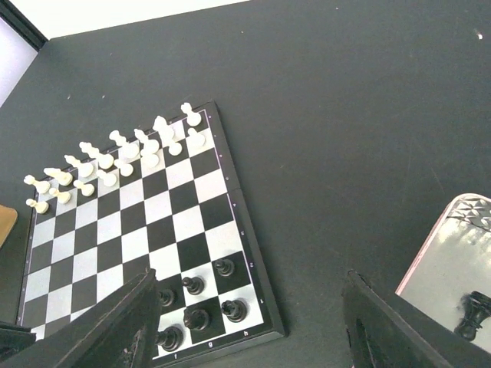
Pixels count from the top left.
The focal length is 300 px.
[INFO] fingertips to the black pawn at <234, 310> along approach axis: 9.5 cm
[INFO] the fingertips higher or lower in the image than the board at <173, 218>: lower
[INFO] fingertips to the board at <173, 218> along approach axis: 19.5 cm
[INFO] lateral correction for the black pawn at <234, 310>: left
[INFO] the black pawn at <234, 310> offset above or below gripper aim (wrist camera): down: 11.8 cm
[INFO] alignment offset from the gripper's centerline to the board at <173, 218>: left: 7.9 cm, then down: 9.7 cm
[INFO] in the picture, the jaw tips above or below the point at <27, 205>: below
